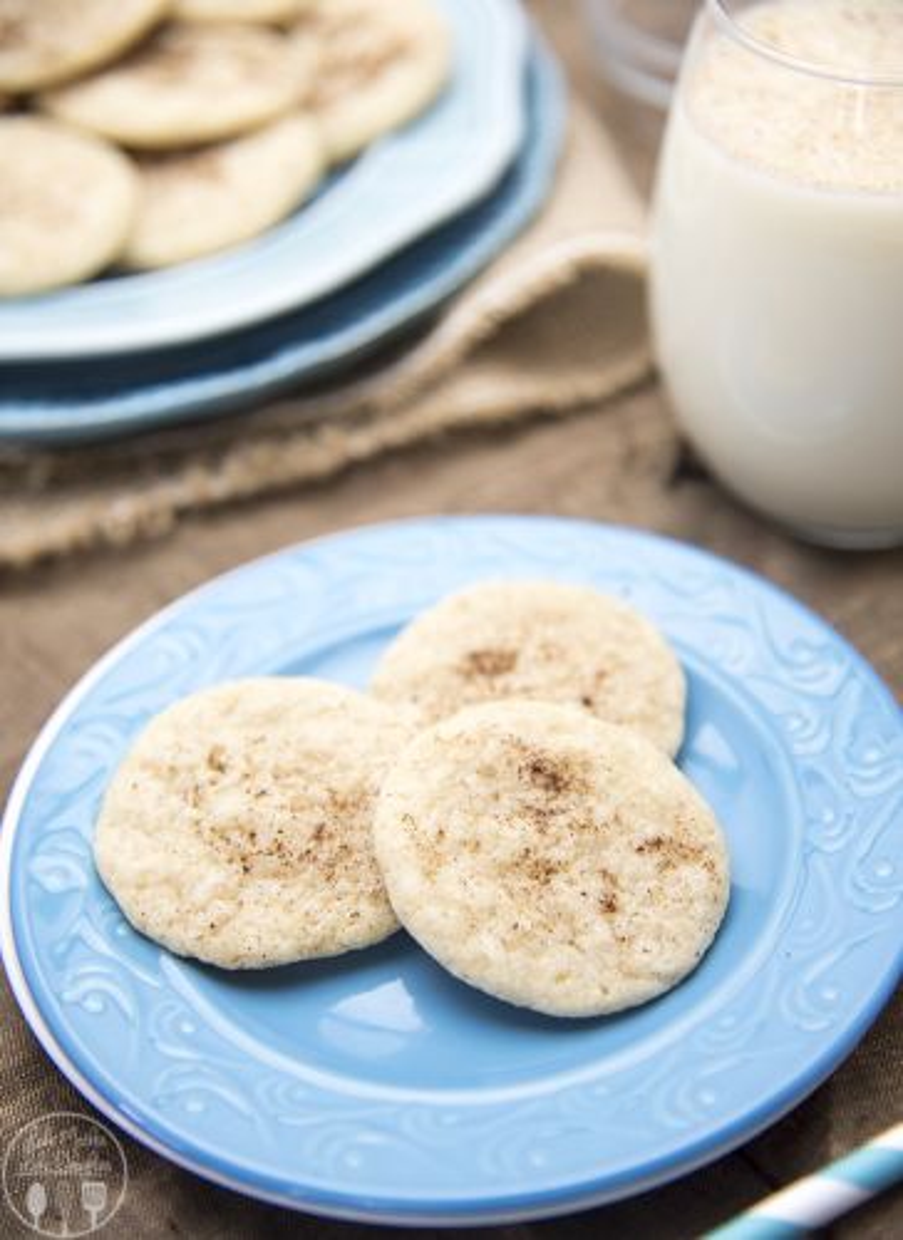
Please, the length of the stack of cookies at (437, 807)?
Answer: I'd guess 12cm.
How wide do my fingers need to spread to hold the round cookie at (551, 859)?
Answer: Around 7cm, I'd say.
